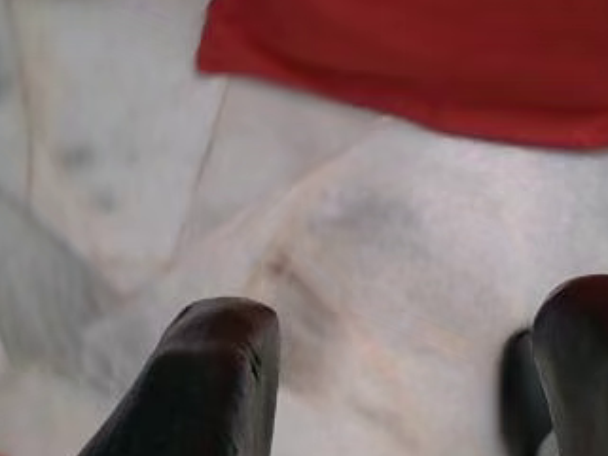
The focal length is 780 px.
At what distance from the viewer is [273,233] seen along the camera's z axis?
0.674 metres

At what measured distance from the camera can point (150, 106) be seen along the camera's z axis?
705mm

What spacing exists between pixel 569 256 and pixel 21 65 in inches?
20.47

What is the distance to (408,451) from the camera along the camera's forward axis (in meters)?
0.637

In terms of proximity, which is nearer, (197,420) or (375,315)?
(197,420)

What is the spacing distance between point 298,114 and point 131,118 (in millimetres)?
152

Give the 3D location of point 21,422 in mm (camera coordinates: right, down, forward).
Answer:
(-256, 179, 706)

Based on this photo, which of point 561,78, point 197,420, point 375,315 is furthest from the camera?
point 375,315

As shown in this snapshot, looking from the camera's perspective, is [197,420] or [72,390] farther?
[72,390]

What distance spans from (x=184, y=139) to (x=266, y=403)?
62.2 cm

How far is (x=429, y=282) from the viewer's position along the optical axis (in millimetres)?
646

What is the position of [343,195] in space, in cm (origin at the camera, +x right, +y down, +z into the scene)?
(3.5, -2.6, 66.6)

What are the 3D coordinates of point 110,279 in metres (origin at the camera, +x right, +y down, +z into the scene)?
(-0.171, 0.048, 0.700)

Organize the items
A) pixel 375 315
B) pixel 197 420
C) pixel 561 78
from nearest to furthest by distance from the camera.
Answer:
pixel 197 420 < pixel 561 78 < pixel 375 315

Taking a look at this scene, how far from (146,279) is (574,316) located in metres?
0.627

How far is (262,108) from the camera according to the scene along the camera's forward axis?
0.685 metres

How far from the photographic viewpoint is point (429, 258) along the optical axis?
0.648 meters

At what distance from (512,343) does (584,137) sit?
0.587 ft

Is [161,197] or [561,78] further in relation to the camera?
[161,197]

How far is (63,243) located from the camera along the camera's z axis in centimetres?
71.2

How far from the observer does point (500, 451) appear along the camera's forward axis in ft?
2.045

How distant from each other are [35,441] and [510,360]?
1.415 feet

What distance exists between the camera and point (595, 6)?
0.497 m
